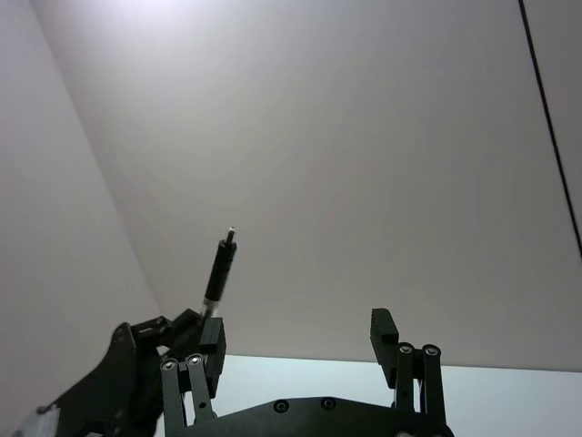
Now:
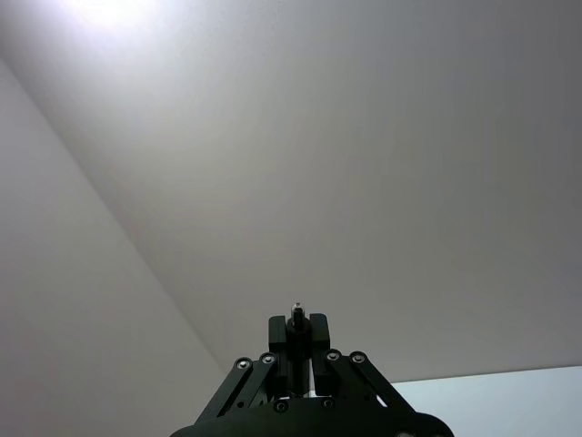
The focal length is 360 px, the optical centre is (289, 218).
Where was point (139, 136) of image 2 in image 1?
[139, 81]
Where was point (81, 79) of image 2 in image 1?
[95, 14]
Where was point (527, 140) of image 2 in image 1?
[470, 161]
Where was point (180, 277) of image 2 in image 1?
[148, 224]
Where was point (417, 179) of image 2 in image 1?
[376, 176]
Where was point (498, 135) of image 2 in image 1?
[449, 151]
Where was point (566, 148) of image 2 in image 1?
[498, 174]
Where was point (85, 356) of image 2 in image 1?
[41, 274]
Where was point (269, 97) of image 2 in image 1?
[265, 73]
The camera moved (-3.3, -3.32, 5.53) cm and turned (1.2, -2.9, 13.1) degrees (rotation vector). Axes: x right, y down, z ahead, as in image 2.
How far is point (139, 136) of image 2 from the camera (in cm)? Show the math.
Match in image 1: (139, 81)
Lens distortion: small
With the camera's turn undone = (139, 81) rotated by (-1.2, 2.9, -13.1) degrees = (135, 127)
Disparity in y = 127 - 136 = -9 px, too small to triangulate
Depth by eye ≈ 72.6 cm
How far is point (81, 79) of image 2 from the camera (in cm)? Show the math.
Match in image 1: (95, 14)
Lens distortion: small
With the camera's turn undone = (95, 14) rotated by (-1.2, 2.9, -13.1) degrees = (81, 74)
Disparity in y = 74 - 79 = -5 px, too small to triangulate
Depth by eye ≈ 72.2 cm
